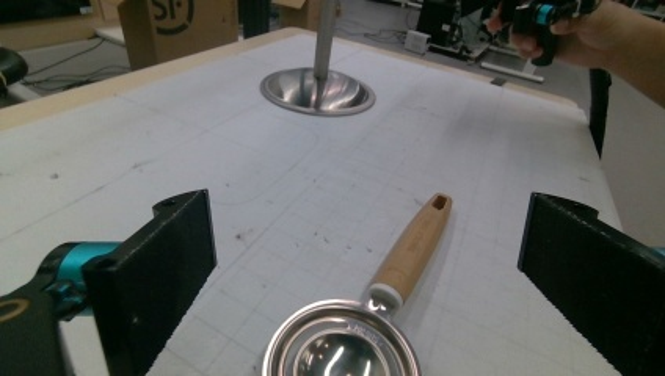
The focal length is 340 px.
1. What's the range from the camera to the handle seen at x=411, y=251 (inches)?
8.4
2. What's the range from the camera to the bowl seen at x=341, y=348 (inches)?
6.9
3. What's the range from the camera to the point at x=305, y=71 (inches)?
18.6
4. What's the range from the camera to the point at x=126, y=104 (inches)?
14.0
